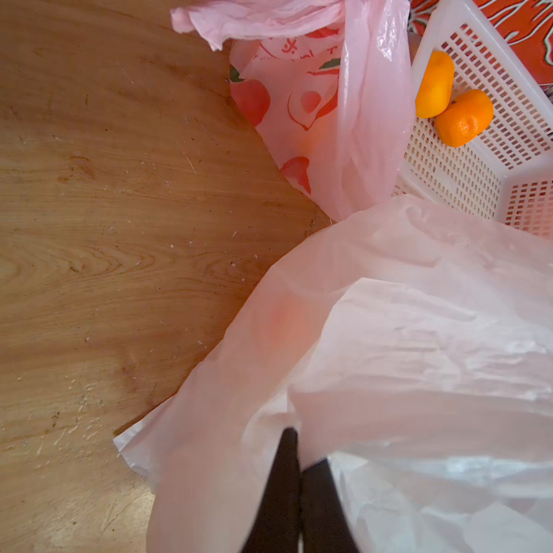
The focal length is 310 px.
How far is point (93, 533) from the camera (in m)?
0.26
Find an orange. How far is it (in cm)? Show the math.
Pixel: (468, 116)
Opposite edges: (452, 101), (477, 135)
Apparent size = √((477 − 452)² + (135 − 101)²) = 42 px
Physical size ≈ 5.8 cm
Distance from the camera = focal length × physical size ÷ apparent size = 310 × 5.8 ÷ 42 = 42.8 cm
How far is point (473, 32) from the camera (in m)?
0.40
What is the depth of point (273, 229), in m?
0.36
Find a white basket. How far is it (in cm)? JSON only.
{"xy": [511, 177], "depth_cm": 55.7}
